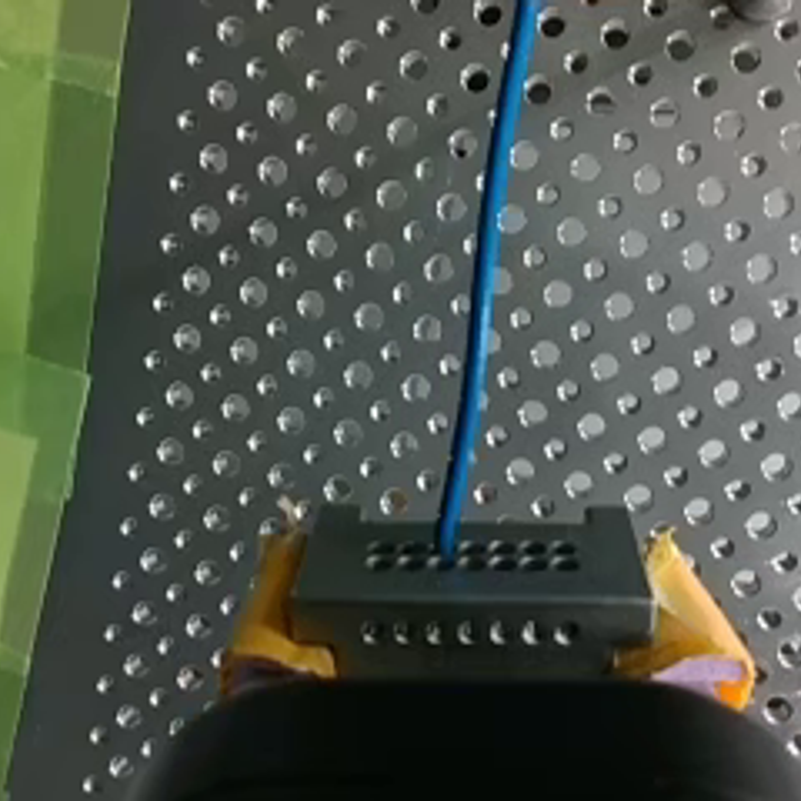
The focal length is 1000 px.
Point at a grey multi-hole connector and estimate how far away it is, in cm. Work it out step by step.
Pixel: (518, 609)
Opposite edges: (295, 592), (649, 592)
Apparent size = 649 - 295 = 354 px
Real size ≈ 4.2 cm
Distance from the camera = focal length · real size / apparent size = 1000 · 4.2 / 354 = 11.9 cm
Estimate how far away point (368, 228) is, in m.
0.329
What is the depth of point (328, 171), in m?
0.327
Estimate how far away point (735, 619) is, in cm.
33.5
